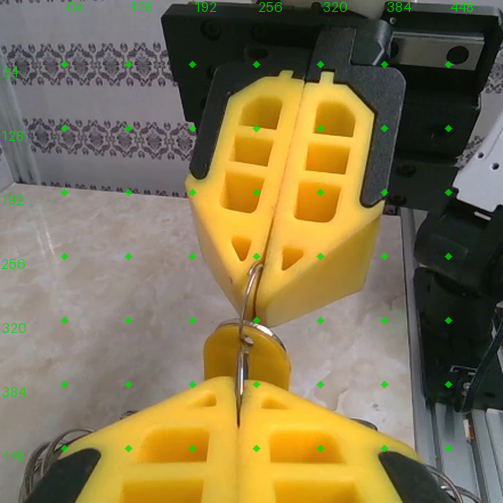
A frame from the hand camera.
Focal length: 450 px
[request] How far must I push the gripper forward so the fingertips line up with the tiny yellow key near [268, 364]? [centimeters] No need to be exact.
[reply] approx. 1 cm
